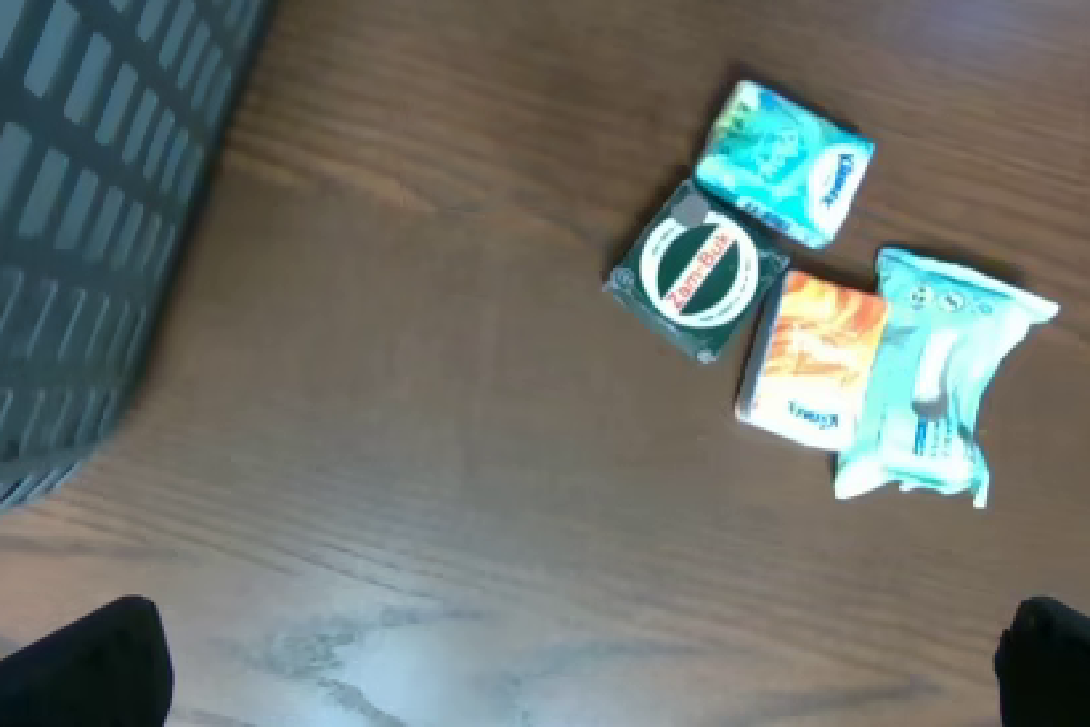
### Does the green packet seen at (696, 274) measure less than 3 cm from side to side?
no

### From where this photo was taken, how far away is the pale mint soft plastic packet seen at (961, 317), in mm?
about 399 mm

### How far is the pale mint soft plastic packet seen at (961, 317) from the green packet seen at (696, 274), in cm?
about 12 cm

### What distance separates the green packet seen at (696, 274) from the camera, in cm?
about 40 cm

